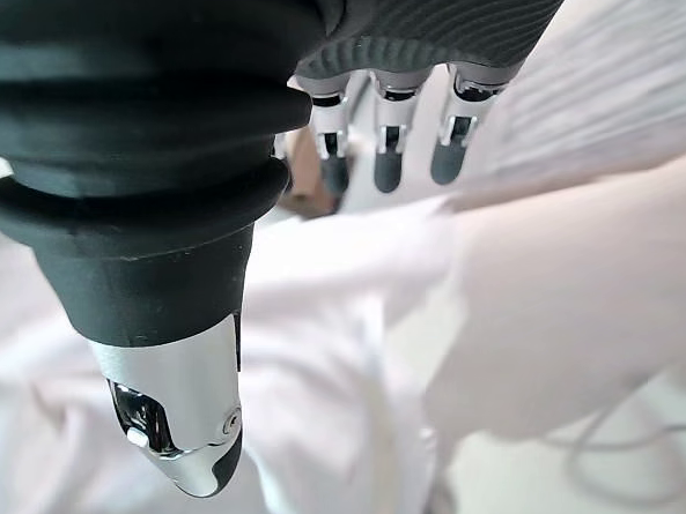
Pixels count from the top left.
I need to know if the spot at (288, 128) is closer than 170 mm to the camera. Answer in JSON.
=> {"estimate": true}
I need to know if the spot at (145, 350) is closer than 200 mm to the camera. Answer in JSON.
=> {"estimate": true}
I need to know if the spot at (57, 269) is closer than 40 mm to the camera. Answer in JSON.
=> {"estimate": false}
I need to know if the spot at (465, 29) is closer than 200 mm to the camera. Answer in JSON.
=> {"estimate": true}
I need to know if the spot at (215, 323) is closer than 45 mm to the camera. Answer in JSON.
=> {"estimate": false}
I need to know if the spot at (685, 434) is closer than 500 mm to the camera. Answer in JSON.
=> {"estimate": true}
